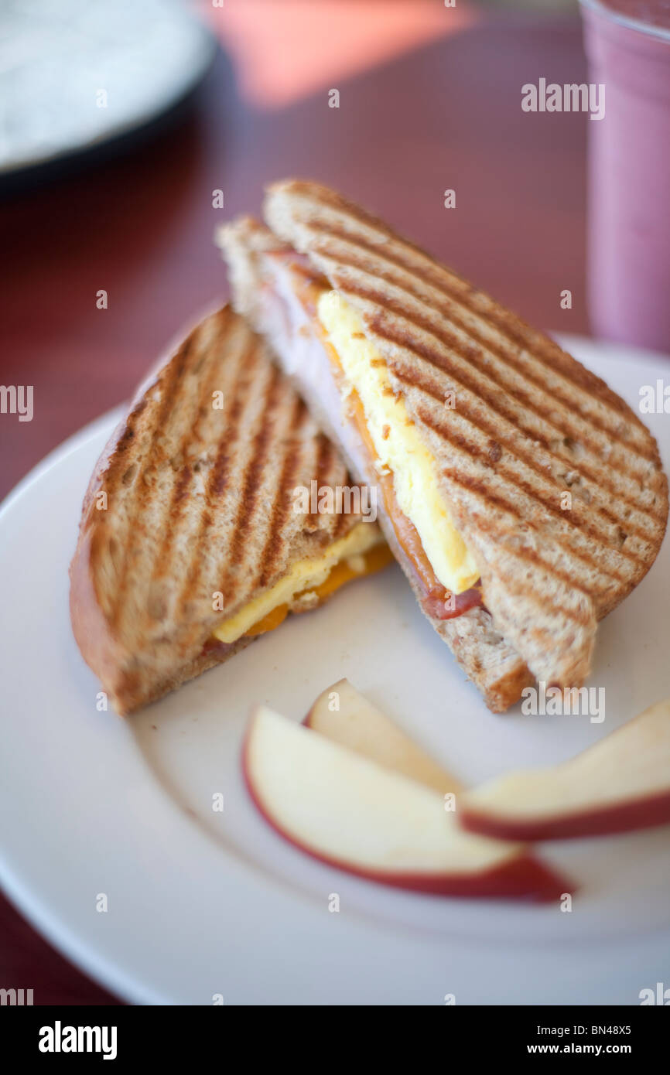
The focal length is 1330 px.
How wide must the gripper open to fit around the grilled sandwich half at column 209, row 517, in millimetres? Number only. 87
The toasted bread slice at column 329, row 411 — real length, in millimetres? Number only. 144
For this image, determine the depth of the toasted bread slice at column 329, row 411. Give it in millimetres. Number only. 338
